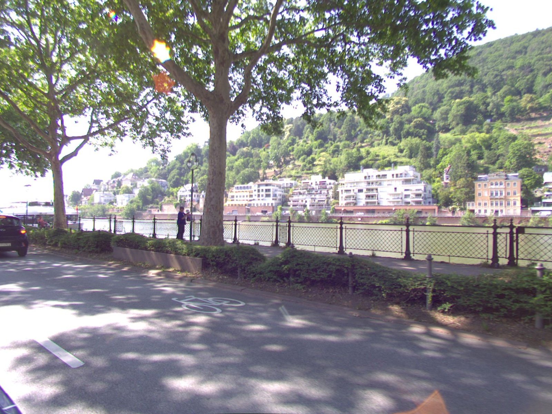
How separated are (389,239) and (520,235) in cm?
343

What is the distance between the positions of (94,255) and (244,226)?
673 centimetres

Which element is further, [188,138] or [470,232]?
[188,138]

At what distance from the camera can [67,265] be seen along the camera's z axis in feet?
33.2

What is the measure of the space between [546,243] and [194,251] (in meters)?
9.30

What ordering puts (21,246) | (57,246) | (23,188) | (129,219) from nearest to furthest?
(21,246) < (57,246) < (129,219) < (23,188)

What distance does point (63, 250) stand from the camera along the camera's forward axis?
43.4 ft

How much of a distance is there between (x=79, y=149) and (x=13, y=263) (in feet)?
44.9

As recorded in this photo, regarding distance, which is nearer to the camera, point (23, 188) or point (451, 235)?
point (451, 235)

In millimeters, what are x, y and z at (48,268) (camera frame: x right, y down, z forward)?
(-6350, 1679, 9200)

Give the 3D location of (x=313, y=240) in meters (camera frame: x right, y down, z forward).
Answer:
(1.40, 1.24, 13.13)

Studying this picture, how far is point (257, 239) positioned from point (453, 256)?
26.3 ft

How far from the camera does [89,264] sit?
10.4m

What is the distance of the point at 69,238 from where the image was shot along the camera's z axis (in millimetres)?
13077

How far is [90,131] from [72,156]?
2827 mm

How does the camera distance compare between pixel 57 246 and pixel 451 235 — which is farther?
pixel 57 246

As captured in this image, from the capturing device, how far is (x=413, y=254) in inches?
436

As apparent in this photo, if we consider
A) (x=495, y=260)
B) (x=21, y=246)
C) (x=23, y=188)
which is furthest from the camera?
(x=23, y=188)

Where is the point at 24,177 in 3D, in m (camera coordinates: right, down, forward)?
(-32.77, -3.73, 42.84)

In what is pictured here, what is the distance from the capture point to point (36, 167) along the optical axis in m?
35.3

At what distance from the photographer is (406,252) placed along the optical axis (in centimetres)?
1109

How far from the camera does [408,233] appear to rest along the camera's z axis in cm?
1109

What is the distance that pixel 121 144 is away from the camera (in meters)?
27.4
